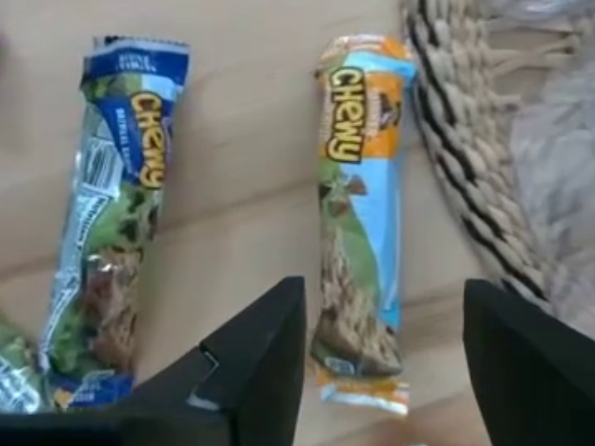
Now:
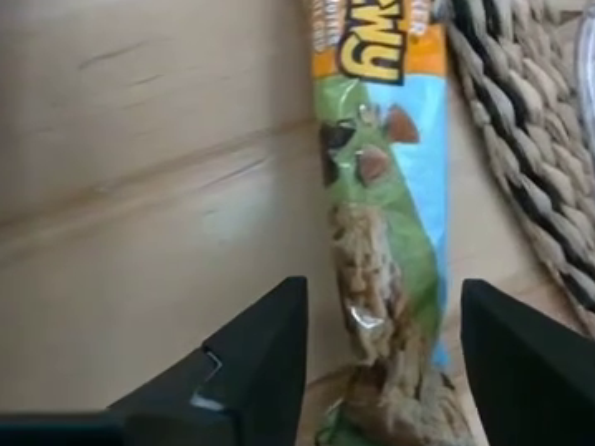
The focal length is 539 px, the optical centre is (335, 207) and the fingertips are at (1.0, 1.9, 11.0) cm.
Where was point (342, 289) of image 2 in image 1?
[321, 268]
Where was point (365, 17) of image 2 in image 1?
[342, 127]
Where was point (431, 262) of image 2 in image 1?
[372, 259]
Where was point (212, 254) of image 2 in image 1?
[271, 242]
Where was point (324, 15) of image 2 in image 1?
[323, 126]
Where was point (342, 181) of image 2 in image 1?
[324, 213]
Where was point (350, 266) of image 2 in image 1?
[323, 256]
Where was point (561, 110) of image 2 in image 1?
[502, 170]
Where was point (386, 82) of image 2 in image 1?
[351, 162]
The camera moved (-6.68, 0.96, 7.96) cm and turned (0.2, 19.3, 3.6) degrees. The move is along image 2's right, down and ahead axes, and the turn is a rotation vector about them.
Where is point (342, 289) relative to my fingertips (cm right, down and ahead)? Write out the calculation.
In image 1: (321, 268)
Lens distortion: small
With the camera's turn undone = (321, 268) rotated by (-0.2, -19.3, -3.6) degrees = (135, 281)
Parallax in x = 135 − 342 = -207 px
Pixels from centre = 135 − 335 = -200 px
Depth = (focal length × move right − pixels from centre × move ahead) / parallax = (539 × (-6.68) − (-200) × 7.96) / (-207) = (-3600.52 − (-1592)) / (-207) = -2008.52 / (-207) = 9.7 cm
Right of the camera = (x − centre x) × depth / focal length = (342 − 335) × 9.7 / 539 = 0.1 cm
Down from the camera = (y − centre y) × depth / focal length = (289 − 207) × 9.7 / 539 = 1.5 cm
From the fingertips = (right, down, depth) − fingertips = (0.1, 1.5, 9.7) − (1.0, 1.9, 11.0) = (-0.9, -0.4, -1.3) cm
Would closing now pinch that exact spot? yes
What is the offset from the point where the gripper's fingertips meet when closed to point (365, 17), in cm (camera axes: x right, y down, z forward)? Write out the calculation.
In image 1: (342, 127)
Lens distortion: small
With the camera's turn undone = (342, 127) rotated by (-0.2, -19.3, -3.6) degrees = (149, 130)
Parallax in x = 149 − 365 = -216 px
Pixels from centre = 149 − 335 = -186 px
Depth = (focal length × move right − pixels from centre × move ahead) / parallax = (539 × (-6.68) − (-186) × 7.96) / (-216) = (-3600.52 − (-1480.56)) / (-216) = -2119.96 / (-216) = 9.8 cm
Right of the camera = (x − centre x) × depth / focal length = (365 − 335) × 9.8 / 539 = 0.5 cm
Down from the camera = (y − centre y) × depth / focal length = (17 − 207) × 9.8 / 539 = -3.5 cm
From the fingertips = (right, down, depth) − fingertips = (0.5, -3.5, 9.8) − (1.0, 1.9, 11.0) = (-0.5, -5.4, -1.2) cm
Would closing now pinch that exact spot? no
